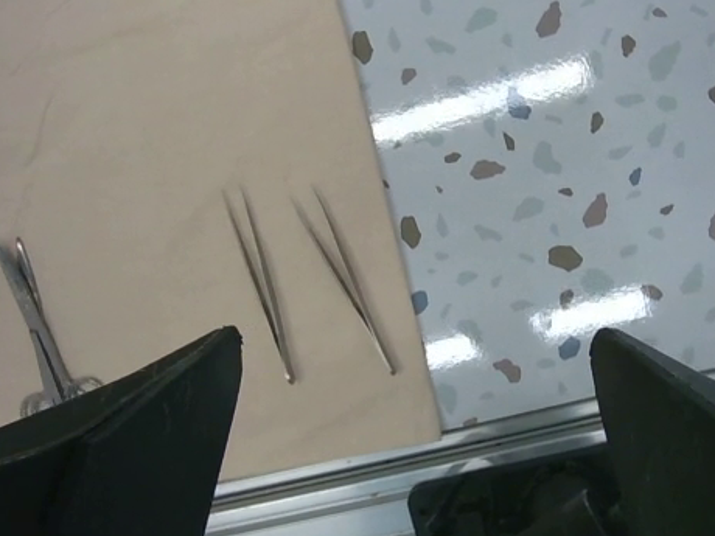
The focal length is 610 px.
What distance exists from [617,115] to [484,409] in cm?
20.3

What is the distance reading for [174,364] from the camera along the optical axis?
0.390 feet

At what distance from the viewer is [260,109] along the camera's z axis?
39.7 centimetres

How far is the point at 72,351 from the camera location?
439 millimetres

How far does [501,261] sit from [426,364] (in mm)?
82

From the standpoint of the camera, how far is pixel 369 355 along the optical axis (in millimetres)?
399

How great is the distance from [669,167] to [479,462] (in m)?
0.223

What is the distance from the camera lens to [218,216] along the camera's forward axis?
16.11 inches

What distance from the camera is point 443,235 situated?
0.385 meters

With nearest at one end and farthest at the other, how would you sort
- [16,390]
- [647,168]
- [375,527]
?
[647,168] < [375,527] < [16,390]

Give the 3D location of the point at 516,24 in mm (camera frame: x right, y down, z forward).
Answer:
(97, -149, 364)

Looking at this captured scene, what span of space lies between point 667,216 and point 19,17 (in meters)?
0.436

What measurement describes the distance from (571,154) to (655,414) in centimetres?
28.8

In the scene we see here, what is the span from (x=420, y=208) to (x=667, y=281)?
0.527 ft

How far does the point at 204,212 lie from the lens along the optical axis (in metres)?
0.411

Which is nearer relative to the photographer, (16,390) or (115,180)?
(115,180)

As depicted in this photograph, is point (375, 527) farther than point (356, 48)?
Yes

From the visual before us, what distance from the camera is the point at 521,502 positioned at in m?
0.372

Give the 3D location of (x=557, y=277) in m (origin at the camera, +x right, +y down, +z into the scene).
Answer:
(0.125, 0.006, 0.374)

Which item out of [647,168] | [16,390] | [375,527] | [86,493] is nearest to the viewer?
[86,493]

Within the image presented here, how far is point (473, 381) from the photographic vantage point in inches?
15.38

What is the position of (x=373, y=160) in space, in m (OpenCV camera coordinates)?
(0.011, -0.067, 0.387)

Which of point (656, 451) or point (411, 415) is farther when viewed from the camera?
point (411, 415)
